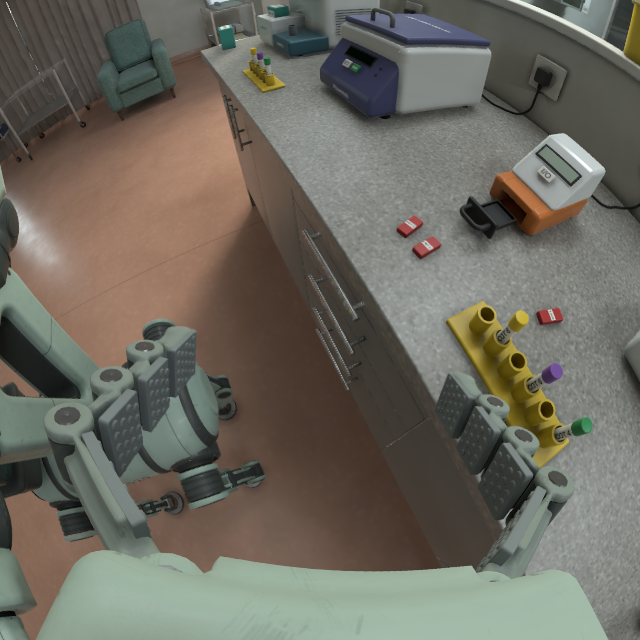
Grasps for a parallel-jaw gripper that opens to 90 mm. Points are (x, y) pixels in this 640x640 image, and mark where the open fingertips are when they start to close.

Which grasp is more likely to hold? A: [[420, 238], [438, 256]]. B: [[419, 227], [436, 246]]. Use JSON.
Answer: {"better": "A", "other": "finger_hits_object"}

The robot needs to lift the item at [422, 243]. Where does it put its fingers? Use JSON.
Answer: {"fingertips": [[416, 238], [436, 259]]}

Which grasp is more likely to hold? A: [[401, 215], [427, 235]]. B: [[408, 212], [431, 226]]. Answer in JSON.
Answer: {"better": "A", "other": "slips"}

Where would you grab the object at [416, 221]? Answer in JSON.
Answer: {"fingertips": [[398, 219], [421, 237]]}

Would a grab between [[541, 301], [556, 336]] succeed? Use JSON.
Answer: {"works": true}

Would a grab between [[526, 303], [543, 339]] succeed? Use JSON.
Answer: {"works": false, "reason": "slips"}

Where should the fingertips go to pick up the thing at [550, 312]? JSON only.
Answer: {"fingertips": [[543, 304], [553, 332]]}

